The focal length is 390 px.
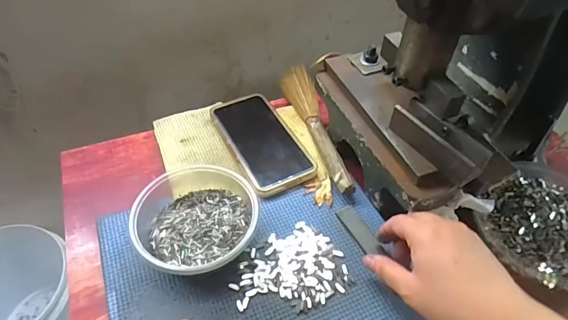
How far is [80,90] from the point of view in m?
0.640

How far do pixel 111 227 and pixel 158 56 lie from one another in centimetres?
34.2

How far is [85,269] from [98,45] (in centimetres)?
38.4

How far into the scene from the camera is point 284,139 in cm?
47.4

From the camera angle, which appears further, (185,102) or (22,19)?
(185,102)

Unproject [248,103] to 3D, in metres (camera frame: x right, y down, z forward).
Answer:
(-0.047, -0.075, 0.519)

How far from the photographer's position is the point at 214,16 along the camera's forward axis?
2.032 ft

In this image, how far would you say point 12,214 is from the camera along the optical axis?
33.72 inches

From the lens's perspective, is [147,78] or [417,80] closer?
[417,80]

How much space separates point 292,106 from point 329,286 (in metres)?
0.259

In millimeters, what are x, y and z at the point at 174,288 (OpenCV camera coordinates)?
(-99, 117, 355)

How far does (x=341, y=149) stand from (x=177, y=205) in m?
0.194

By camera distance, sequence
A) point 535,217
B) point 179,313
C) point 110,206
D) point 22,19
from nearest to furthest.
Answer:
1. point 179,313
2. point 535,217
3. point 110,206
4. point 22,19

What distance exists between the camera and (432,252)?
289 millimetres

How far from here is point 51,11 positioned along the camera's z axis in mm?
562

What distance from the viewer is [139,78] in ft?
2.158

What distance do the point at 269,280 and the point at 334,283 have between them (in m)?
0.059

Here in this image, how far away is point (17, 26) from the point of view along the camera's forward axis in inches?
21.82

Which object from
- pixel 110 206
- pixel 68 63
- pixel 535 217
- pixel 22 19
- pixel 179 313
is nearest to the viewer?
pixel 179 313

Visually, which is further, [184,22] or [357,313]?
[184,22]

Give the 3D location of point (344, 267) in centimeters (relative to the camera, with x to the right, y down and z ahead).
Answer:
(5.8, 10.1, 37.0)

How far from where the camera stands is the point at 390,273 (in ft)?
1.060

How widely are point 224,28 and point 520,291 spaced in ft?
1.771
